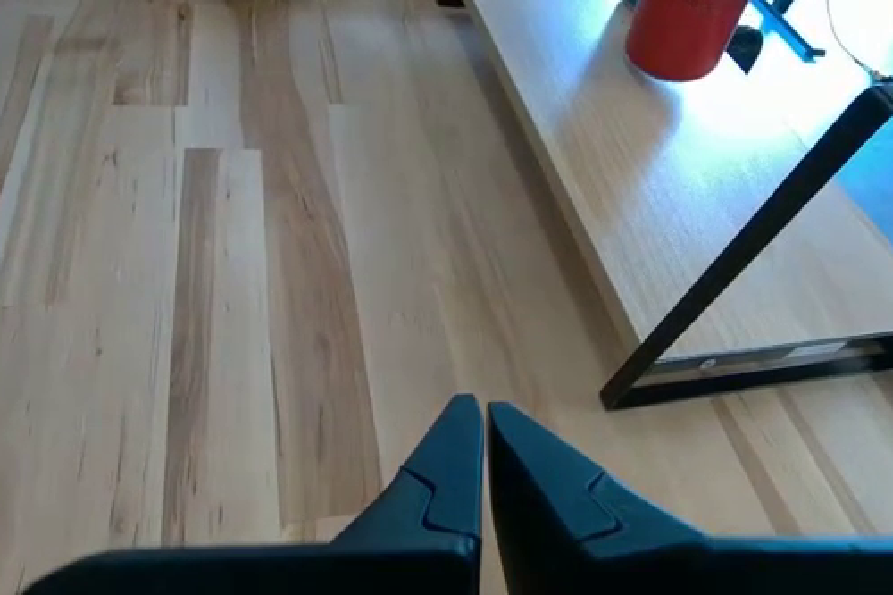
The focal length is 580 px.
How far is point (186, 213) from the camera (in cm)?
31.5
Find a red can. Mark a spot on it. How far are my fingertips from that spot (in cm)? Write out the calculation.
Where the fingertips would meet: at (497, 423), depth ≈ 10.9 cm
Red can: at (683, 29), depth ≈ 37.1 cm
Forward = object depth - fingertip depth = 37.1 - 10.9 = 26.2 cm
Right of the fingertips ≈ 14.6 cm
Down from the fingertips ≈ -20.9 cm
Total distance = √(forward² + right² + down²) = √(26.2² + 14.6² + (-20.9)²) = 36.6 cm
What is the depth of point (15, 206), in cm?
29.6
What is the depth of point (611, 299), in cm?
28.2
